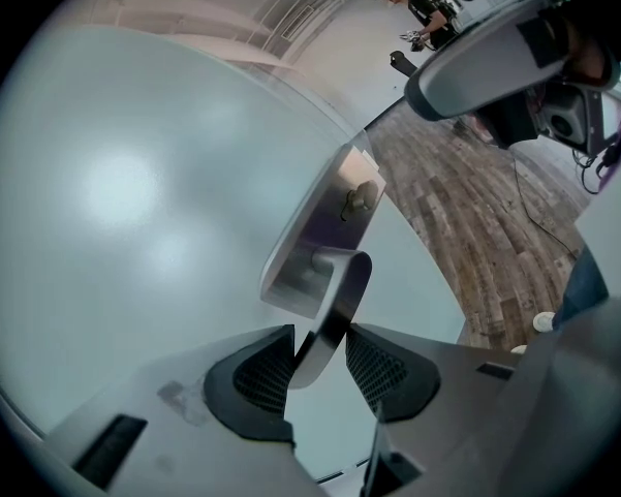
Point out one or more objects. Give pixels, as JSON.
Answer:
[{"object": "lever", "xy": [335, 296]}]

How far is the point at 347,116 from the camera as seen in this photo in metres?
2.87

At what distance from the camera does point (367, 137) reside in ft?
10.00

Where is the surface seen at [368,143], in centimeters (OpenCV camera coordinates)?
(117.7, -218.6, 274.3)

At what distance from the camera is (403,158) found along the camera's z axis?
5.558ft

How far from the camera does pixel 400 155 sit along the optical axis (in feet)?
5.86

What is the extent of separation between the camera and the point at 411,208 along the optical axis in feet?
4.16

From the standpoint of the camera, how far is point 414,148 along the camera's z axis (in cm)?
158.5

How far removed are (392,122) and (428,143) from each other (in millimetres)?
1748

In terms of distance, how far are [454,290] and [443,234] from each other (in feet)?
1.42

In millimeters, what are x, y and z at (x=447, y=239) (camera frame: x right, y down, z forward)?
(959, -66, 872)

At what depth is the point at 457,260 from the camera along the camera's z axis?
76.0 centimetres

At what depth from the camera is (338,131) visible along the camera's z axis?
1719mm

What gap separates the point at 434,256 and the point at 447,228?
24.2 centimetres
